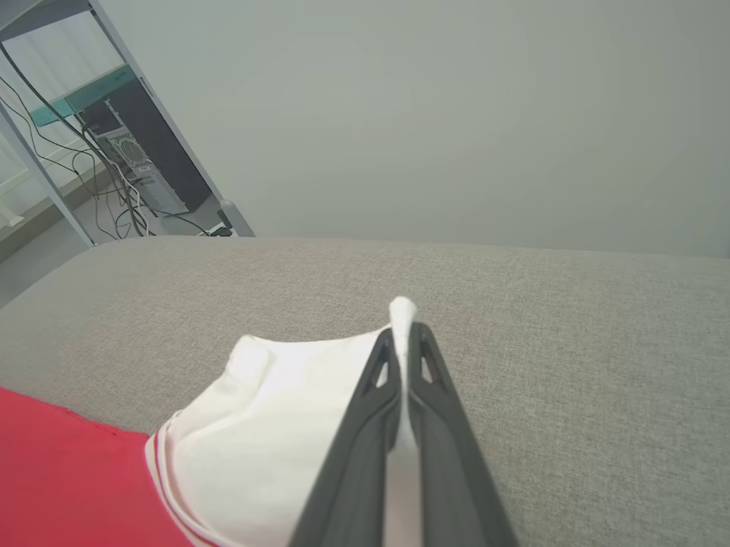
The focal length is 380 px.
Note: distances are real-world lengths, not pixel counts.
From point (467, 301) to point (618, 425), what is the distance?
12.0cm

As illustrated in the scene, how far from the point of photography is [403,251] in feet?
1.124

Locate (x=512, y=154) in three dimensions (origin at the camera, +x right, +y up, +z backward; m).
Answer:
(0.188, 0.152, -0.460)

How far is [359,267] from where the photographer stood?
34.5 centimetres

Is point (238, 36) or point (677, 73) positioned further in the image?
point (238, 36)

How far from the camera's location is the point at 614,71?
34.8cm

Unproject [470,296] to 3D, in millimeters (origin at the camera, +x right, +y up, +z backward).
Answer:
(78, -17, -269)

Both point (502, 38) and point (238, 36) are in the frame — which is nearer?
point (502, 38)

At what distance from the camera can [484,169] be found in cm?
49.2

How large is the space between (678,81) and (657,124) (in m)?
0.044

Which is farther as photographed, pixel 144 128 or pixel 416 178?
pixel 144 128

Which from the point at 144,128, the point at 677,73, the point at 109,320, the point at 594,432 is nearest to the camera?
the point at 594,432

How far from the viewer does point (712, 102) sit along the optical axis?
0.323 metres

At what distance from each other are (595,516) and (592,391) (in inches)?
2.46

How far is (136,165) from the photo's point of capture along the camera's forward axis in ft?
3.617

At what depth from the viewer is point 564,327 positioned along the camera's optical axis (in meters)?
0.228

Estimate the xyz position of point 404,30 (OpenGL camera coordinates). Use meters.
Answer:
(0.044, 0.273, -0.412)

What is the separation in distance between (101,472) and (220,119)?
1.795ft

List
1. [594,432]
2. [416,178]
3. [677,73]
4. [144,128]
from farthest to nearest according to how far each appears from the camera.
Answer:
[144,128] → [416,178] → [677,73] → [594,432]

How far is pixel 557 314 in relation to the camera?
0.777ft

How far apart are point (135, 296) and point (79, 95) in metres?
0.776

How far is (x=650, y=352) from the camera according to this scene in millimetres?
199

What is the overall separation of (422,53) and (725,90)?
307 mm
